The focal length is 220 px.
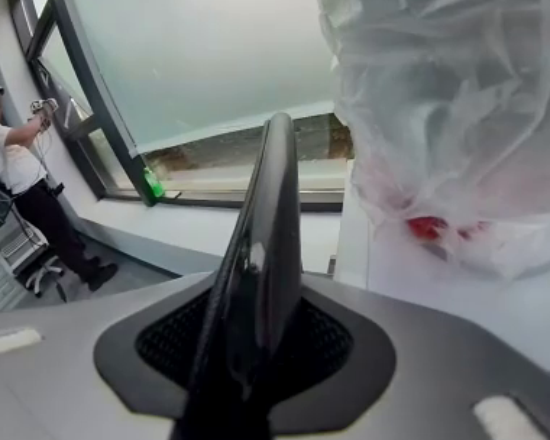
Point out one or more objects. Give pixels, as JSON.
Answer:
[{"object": "person", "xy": [10, 180]}]

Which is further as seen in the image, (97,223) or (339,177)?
(97,223)

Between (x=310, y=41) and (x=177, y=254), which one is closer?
(x=310, y=41)

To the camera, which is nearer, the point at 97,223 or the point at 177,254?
the point at 177,254

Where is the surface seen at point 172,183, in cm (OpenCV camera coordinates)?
(-65.9, -22.0, 130.7)

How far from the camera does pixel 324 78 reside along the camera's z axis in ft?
1.956

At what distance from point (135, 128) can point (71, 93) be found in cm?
90.4

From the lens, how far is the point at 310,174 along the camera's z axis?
99.4cm

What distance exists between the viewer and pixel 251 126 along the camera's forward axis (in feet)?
2.661

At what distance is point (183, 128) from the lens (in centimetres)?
92.2

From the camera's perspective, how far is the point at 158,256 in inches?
47.10

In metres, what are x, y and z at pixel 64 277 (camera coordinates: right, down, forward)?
(-1.872, 0.646, 1.516)

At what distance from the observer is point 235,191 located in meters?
1.102

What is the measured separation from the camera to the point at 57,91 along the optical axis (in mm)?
1087

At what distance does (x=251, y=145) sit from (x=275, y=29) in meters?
0.501

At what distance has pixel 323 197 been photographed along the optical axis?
90.4 centimetres

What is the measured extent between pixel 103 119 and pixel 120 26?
53.8cm

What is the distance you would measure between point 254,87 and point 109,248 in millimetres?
1921
